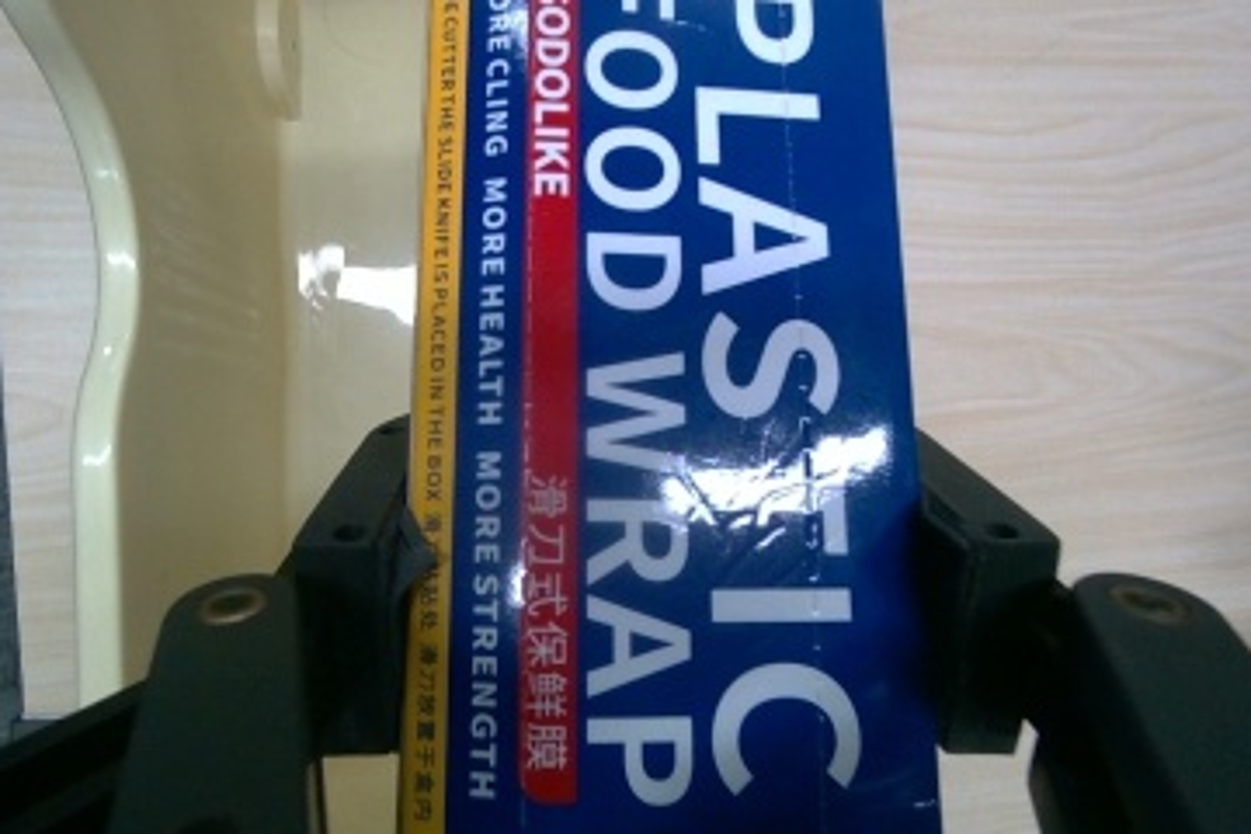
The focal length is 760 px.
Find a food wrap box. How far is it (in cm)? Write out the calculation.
Position in the image: (668, 634)
Edge pixels: (415, 417), (912, 417)
Apparent size = 912 - 415 = 497 px
Physical size ≈ 5.5 cm
Depth = focal length × physical size / apparent size = 760 × 5.5 / 497 = 8.4 cm
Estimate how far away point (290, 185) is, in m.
0.325
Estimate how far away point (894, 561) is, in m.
0.081
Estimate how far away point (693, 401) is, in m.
0.083
